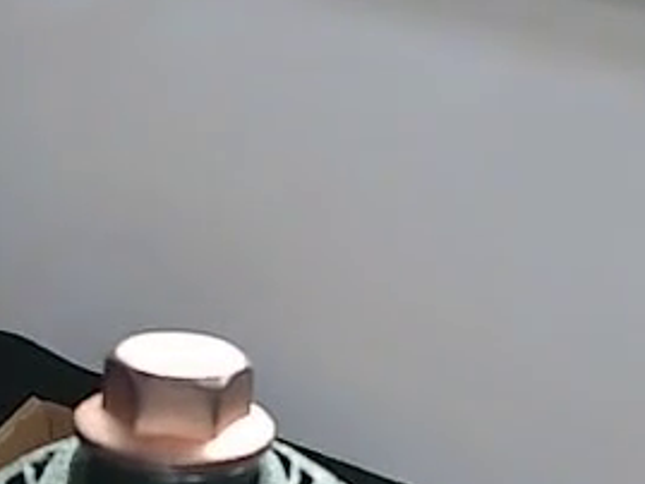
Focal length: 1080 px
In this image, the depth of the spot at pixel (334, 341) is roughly 45.4 centimetres.
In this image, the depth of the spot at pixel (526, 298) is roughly 41.8 centimetres.
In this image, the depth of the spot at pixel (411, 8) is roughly 38.9 centimetres.
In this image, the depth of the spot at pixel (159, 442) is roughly 12.0 centimetres.
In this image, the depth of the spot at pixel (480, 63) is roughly 38.8 centimetres.
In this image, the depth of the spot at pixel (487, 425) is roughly 44.6 centimetres.
